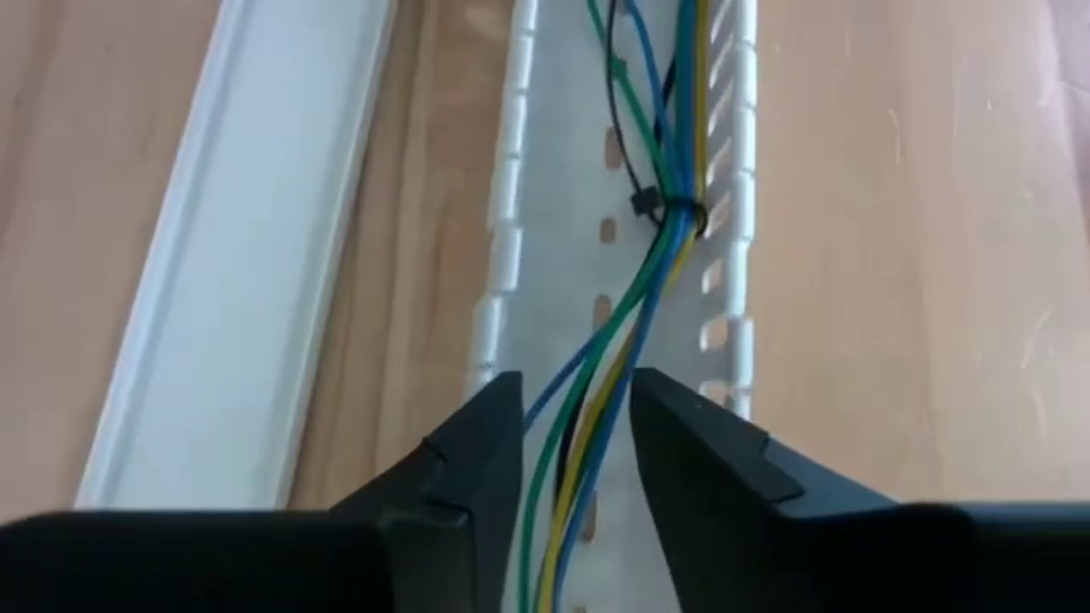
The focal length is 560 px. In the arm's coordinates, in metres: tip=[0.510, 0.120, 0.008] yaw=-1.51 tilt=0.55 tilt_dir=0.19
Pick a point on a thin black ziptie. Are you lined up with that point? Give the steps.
Thin black ziptie: pixel (653, 208)
Where the gripper would land: (596, 403)
Gap right in the image ≈ 0.016 m
Gap up in the image ≈ 0.053 m
Image right, in the arm's axes = (cos(yaw), sin(yaw)) = (cos(-1.51), sin(-1.51)) = (0.061, -0.998)
Image up, in the arm's axes = (-sin(yaw), cos(yaw)) = (0.998, 0.061)
Move = gap right × image right + gap up × image up = 0.016 × (0.061, -0.998) + 0.053 × (0.998, 0.061) = (0.054, -0.013) m
Target = tip + move = (0.510, 0.120) + (0.054, -0.013) = (0.564, 0.107) m
Distance to move = √(0.054² + (-0.013)²) = 0.056 m
Lined up (within 0.02 m)? 0.056 ≥ 0.02, so no
